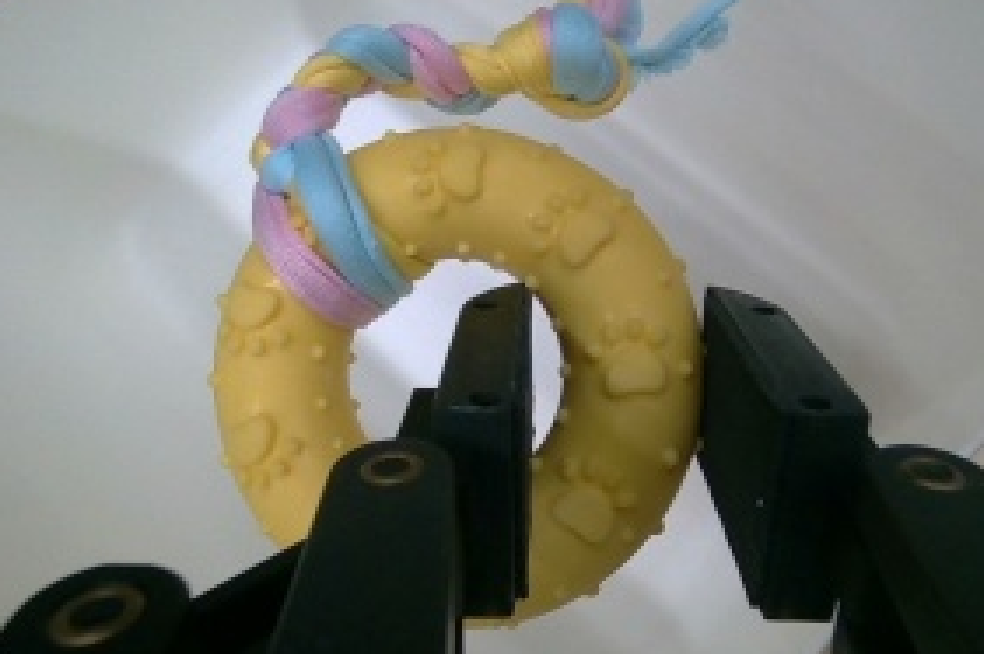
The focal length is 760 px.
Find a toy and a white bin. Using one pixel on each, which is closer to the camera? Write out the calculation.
Toy: at (477, 194), depth ≈ 9.6 cm
White bin: at (971, 159), depth ≈ 16.3 cm
Comparison: 9.6 < 16.3
Closer: toy
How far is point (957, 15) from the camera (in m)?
0.142
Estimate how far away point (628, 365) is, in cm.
9.4
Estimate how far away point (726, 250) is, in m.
0.249
